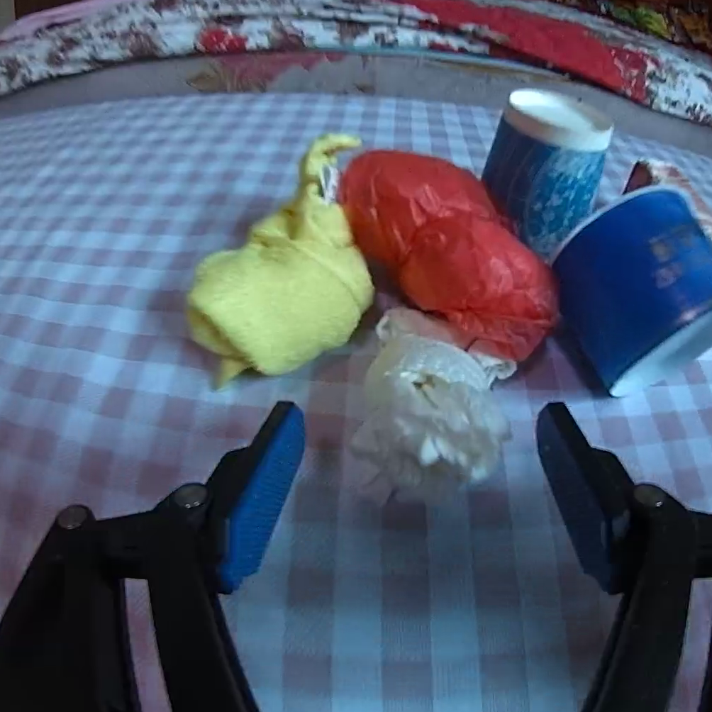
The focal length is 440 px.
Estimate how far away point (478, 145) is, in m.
0.334
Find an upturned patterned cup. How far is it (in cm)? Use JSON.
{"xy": [547, 169], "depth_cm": 18.0}
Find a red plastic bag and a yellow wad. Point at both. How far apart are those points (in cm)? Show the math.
Red plastic bag: pixel (445, 247), depth ≈ 15.0 cm
Yellow wad: pixel (281, 298), depth ≈ 14.4 cm
Gap in the image plane ≈ 5.8 cm
Depth gap = 15.0 − 14.4 = 0.6 cm
Total distance = √(gap in the image plane² + depth gap²) = √(5.8² + 0.6²) = 5.8 cm
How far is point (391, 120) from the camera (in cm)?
35.2
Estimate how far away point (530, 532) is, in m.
0.130
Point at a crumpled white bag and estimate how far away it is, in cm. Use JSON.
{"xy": [430, 432], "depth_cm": 10.0}
